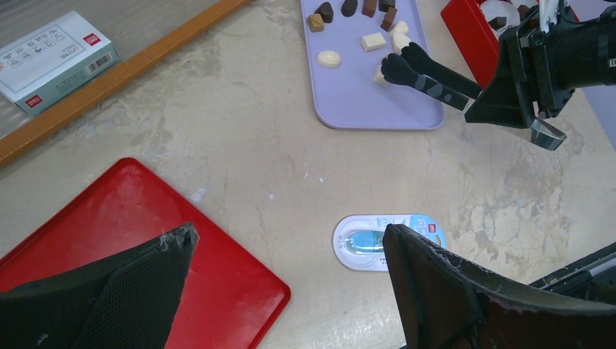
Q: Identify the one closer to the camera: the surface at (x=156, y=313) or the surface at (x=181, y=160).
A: surface at (x=156, y=313)
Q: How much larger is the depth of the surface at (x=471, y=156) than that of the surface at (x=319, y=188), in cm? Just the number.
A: 9.1
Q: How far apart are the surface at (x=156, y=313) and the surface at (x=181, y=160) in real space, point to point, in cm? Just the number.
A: 29.2
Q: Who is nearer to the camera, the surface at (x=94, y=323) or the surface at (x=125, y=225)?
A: surface at (x=94, y=323)
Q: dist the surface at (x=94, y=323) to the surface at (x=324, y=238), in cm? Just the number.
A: 32.8
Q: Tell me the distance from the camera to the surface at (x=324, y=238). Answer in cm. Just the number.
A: 39.6
